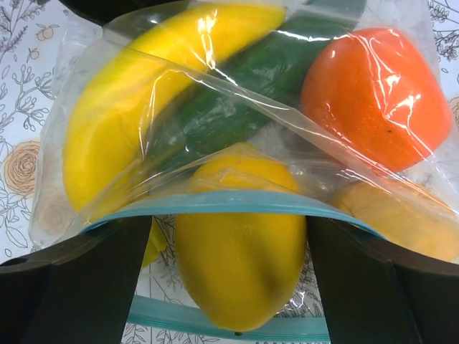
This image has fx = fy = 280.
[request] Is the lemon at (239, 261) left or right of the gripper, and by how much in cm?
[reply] 0.6 cm right
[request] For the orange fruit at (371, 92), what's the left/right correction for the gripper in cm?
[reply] 7.0 cm right
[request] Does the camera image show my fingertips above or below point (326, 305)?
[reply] above
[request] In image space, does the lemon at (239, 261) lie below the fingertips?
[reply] yes
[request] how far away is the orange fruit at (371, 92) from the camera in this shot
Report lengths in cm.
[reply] 13.5 cm
